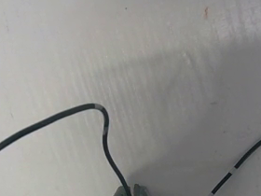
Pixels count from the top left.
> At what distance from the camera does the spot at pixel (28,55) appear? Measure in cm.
15.7 cm
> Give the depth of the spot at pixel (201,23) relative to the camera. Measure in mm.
125 mm
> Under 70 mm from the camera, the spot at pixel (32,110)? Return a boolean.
False
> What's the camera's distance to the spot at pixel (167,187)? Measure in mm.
142 mm
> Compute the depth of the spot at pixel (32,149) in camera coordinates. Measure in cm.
16.7 cm
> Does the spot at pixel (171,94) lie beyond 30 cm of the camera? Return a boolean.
False
